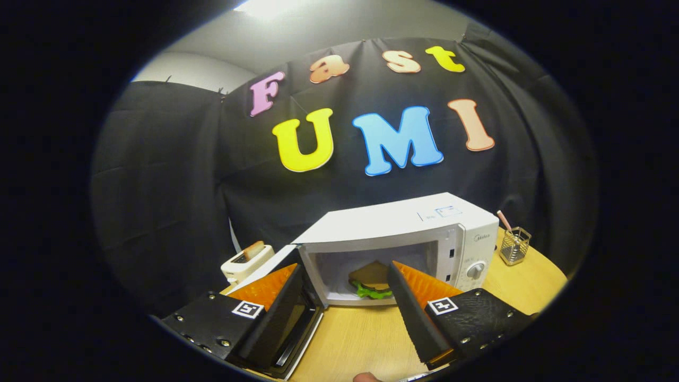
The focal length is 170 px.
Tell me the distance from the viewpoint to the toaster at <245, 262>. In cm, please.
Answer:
Approximately 41.0 centimeters
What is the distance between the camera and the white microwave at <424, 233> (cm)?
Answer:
Approximately 24.9 centimeters
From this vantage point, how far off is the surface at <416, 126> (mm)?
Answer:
Approximately 624 millimeters
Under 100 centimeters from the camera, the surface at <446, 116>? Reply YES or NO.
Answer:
YES
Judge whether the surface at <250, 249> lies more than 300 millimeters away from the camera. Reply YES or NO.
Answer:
YES
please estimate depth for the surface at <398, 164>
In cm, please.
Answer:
Approximately 67.4 centimeters
